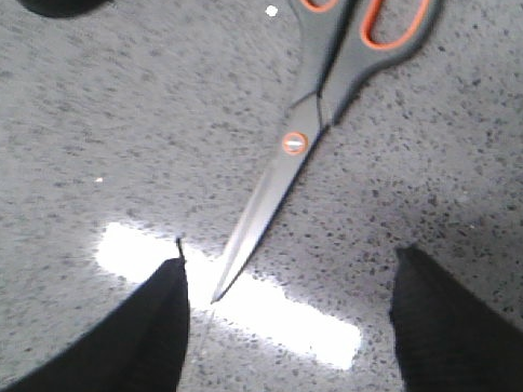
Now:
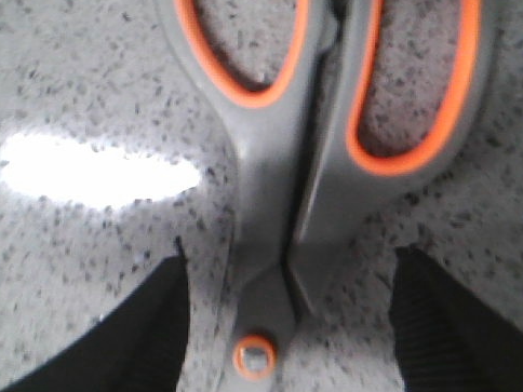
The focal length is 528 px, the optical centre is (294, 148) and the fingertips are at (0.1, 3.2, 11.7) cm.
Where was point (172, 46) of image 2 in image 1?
out of view
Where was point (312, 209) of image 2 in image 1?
[337, 65]
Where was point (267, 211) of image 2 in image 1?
[313, 64]
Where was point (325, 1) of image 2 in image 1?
out of view
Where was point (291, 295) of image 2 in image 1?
[319, 111]
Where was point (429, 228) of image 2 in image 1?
[402, 93]
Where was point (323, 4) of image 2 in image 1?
out of view
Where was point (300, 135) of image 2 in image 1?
[337, 32]
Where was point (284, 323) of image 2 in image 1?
[312, 126]
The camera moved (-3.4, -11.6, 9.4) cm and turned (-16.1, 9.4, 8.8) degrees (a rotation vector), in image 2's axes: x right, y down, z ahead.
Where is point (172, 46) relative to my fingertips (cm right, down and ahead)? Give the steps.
Same point in image 1: out of view, so can't triangulate
Depth by eye ≈ 12.2 cm
Right of the camera = (x - centre x) · depth / focal length = (172 - 294) · 12.2 / 528 = -2.8 cm
Down from the camera = (y - centre y) · depth / focal length = (46 - 148) · 12.2 / 528 = -2.4 cm
From the fingertips = (right, down, depth) - fingertips = (-2.8, -2.4, 12.2) - (0.1, 3.2, 11.7) = (-2.9, -5.6, 0.5) cm
Is that point where the fingertips would close? no
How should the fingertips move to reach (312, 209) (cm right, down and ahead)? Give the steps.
Same point in image 1: (337, 65)
Lens distortion: small
With the camera's turn undone = (337, 65) rotated by (16.1, -9.4, -8.8) degrees = (223, -98)
Parallax in y = -98 - 209 = -307 px
Pixels from centre = -98 - 148 = -246 px
Depth = (focal length · move down - pixels from centre · move ahead) / parallax = (528 · (-11.6) - (-246) · 9.4) / (-307) = (-6124.8 - (-2312.4)) / (-307) = -3812.4 / (-307) = 12.4 cm
Right of the camera = (x - centre x) · depth / focal length = (312 - 294) · 12.4 / 528 = 0.4 cm
Down from the camera = (y - centre y) · depth / focal length = (209 - 148) · 12.4 / 528 = 1.4 cm
From the fingertips = (right, down, depth) - fingertips = (0.4, 1.4, 12.4) - (0.1, 3.2, 11.7) = (0.3, -1.8, 0.7) cm
Is that point where the fingertips would close? maybe
